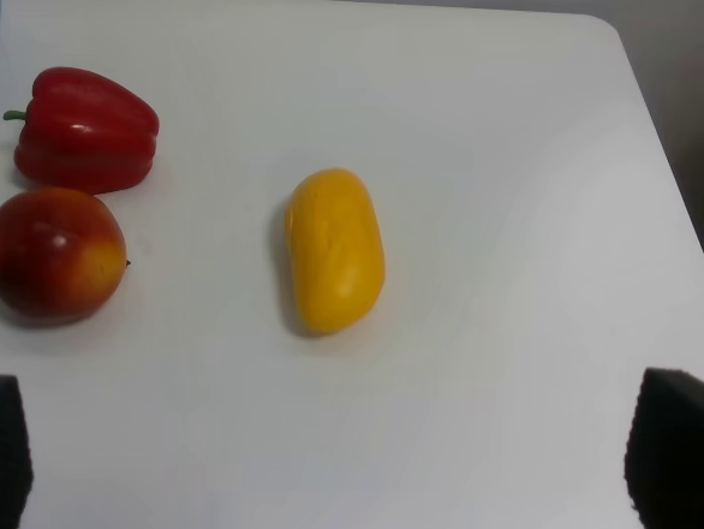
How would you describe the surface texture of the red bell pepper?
Smooth and glossy
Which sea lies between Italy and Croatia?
The Adriatic Sea
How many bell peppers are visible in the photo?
There is one bell pepper visible.
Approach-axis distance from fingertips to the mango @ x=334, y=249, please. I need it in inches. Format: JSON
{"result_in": 11.7}
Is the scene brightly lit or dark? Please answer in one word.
Bright
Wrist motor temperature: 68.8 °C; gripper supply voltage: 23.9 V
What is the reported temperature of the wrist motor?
The wrist motor temperature is 68.8 °C.
